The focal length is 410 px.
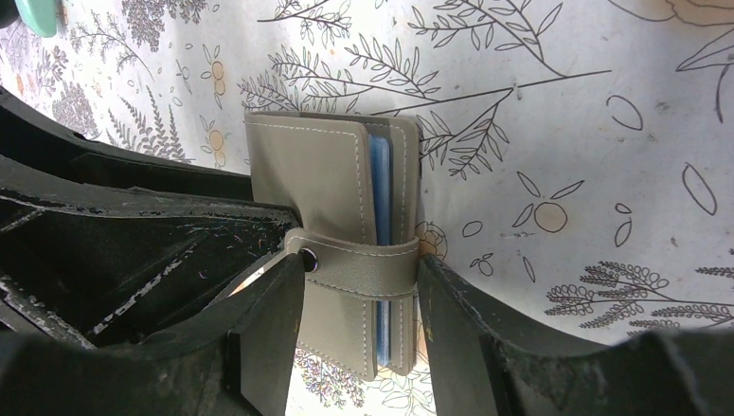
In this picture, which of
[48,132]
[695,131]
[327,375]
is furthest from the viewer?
[327,375]

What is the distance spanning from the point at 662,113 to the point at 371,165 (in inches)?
3.25

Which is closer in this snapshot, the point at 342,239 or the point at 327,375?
the point at 342,239

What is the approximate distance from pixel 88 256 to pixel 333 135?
0.292 feet

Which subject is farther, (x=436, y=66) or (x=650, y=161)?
(x=436, y=66)

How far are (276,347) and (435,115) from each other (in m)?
0.09

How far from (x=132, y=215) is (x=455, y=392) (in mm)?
109

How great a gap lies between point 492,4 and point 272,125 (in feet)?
0.29

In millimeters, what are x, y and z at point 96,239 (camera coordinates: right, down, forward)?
(-87, 10, 130)

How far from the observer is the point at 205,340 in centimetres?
7.1

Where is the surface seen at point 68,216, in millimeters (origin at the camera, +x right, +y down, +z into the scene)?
(-91, 3, 123)

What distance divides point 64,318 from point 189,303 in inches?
1.61

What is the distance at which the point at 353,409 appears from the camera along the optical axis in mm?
204

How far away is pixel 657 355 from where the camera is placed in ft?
0.11

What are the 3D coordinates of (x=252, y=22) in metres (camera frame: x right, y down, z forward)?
(-0.051, -0.082, 0.180)

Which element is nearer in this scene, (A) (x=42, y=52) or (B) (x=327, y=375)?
(B) (x=327, y=375)

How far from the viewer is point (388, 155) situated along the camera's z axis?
14.1cm

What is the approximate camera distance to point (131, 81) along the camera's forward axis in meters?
0.27

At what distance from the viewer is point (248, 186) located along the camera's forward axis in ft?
0.61

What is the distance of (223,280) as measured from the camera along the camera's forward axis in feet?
0.52

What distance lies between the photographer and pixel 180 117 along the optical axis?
0.784 feet

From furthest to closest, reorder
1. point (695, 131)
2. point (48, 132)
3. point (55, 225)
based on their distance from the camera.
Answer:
point (48, 132)
point (55, 225)
point (695, 131)

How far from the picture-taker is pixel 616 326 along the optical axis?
11.6 centimetres
